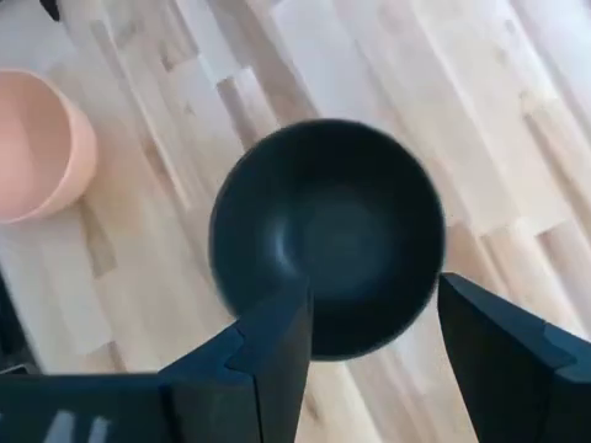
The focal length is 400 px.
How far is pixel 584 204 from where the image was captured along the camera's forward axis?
1.174ft

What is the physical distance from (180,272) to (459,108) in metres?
0.341

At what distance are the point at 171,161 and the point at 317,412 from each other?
0.309 meters

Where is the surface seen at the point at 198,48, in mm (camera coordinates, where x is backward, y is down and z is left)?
(-462, -194, 107)

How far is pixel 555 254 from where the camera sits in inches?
14.21

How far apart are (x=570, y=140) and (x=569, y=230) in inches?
3.50

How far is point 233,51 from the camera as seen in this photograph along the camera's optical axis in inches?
17.82

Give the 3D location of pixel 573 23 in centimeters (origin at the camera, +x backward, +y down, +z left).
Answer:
(-37.1, -19.9, -27.9)

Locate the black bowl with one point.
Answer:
(329, 234)

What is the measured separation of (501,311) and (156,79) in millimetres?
476

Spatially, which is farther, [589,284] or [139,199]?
[139,199]

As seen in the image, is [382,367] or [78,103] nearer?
[382,367]

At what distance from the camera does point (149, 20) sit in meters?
0.479

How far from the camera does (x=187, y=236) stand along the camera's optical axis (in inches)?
17.67

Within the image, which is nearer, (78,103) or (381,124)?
(381,124)

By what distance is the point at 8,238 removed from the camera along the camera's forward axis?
499 millimetres

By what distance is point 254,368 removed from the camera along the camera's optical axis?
0.061 meters

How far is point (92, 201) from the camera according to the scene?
47.8cm
